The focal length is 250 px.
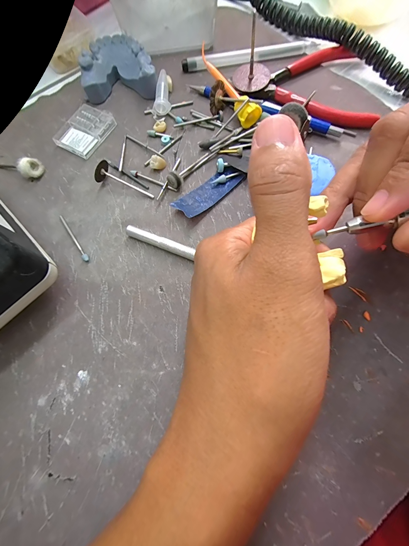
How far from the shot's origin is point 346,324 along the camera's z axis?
0.521 feet

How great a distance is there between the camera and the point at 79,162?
0.674 ft

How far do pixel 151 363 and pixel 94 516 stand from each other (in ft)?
0.267

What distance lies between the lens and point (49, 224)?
18.8 cm

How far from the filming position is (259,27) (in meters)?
0.249

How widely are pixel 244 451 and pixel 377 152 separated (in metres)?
0.124

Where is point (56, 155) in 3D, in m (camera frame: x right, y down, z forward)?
(-0.125, -0.099, 0.208)

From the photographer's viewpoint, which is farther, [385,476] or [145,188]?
[145,188]

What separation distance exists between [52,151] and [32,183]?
0.034m

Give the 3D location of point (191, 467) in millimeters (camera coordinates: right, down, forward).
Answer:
(-4, 58, 74)

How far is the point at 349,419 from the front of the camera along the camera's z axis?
0.467 ft

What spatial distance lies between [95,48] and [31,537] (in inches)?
13.75

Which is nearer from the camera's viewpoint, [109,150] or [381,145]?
[381,145]

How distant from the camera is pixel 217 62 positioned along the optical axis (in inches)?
9.13

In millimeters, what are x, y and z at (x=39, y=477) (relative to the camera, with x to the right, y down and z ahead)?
(-92, 114, 137)

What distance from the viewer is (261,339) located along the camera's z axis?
0.074 m

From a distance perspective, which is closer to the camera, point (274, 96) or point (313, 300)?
point (313, 300)

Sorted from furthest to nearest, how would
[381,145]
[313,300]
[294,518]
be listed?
[294,518] → [381,145] → [313,300]

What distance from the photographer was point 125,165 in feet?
0.664

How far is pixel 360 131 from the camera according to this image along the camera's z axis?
0.204m

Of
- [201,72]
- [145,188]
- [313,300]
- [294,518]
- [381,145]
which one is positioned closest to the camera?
[313,300]

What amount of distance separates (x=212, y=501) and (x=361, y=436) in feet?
0.383
